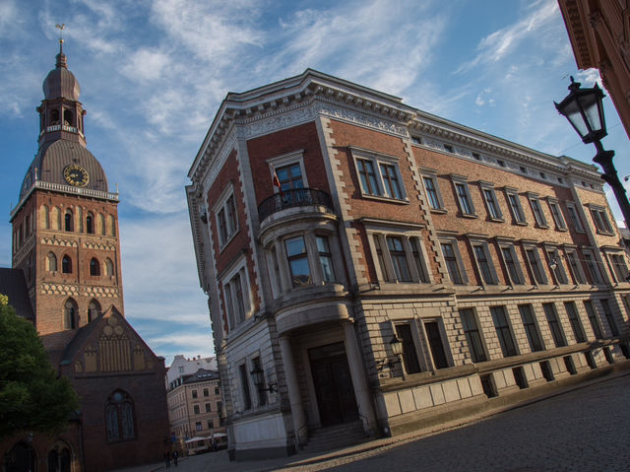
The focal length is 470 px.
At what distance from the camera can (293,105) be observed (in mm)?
23125

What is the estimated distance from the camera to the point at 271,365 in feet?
65.4

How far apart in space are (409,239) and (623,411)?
12.4m

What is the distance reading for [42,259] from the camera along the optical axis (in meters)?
51.2

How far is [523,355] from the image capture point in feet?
85.1

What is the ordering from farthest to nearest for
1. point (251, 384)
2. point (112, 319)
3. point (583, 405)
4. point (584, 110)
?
point (112, 319), point (251, 384), point (583, 405), point (584, 110)

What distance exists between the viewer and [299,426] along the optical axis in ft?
60.8

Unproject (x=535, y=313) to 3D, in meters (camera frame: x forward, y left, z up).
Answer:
(28.41, -13.30, -4.68)

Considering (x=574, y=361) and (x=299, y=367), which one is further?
(x=574, y=361)

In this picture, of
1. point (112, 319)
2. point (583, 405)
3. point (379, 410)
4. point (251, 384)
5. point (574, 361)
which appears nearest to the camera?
point (583, 405)

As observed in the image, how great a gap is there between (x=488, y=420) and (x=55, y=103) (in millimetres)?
63512

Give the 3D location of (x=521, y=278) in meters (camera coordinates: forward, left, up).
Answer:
(29.28, -12.79, -2.63)

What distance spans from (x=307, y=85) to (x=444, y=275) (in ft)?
37.7

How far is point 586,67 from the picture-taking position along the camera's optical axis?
1714cm

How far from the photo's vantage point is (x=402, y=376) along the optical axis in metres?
19.2

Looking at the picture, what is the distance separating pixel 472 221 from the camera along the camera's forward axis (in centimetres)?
2842

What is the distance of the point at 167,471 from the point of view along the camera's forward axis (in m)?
32.8

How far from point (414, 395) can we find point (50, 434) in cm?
2551

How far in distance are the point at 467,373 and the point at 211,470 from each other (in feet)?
42.1

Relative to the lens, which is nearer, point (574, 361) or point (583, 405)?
point (583, 405)

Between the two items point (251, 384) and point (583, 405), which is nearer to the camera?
point (583, 405)

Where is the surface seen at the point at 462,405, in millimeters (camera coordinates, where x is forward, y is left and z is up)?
(20531, -6400, -7364)

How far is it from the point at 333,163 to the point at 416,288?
22.9ft
